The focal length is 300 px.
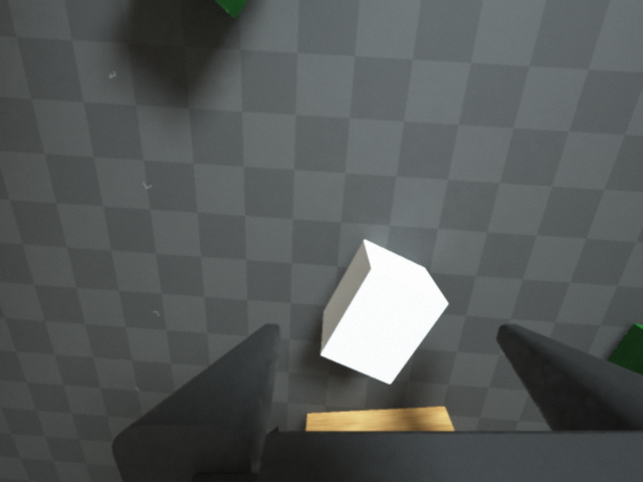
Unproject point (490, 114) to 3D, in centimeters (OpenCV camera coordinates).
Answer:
(6.9, -5.1, 12.4)

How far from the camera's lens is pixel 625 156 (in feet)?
0.416

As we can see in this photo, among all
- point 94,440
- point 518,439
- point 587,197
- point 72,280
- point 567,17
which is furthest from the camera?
point 94,440

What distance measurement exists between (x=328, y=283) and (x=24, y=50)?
16.1cm

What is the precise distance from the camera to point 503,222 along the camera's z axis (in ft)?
0.454

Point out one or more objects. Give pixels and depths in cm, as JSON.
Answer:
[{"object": "block", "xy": [380, 312], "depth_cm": 11.9}]

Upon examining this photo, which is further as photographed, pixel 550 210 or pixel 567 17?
pixel 550 210

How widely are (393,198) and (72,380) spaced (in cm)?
21.2

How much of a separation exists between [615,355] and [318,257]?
16.1cm

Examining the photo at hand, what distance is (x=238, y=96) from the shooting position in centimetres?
12.5

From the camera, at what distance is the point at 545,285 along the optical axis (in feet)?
0.485

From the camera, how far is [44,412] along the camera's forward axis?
190mm

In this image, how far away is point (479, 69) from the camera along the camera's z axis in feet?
0.389

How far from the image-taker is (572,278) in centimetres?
14.6

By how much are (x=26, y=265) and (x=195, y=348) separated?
95 millimetres

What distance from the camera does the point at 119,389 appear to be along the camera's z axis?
181 millimetres

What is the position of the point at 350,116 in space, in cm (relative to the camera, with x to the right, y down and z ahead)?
(1.2, -5.2, 12.6)

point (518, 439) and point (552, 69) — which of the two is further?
point (552, 69)
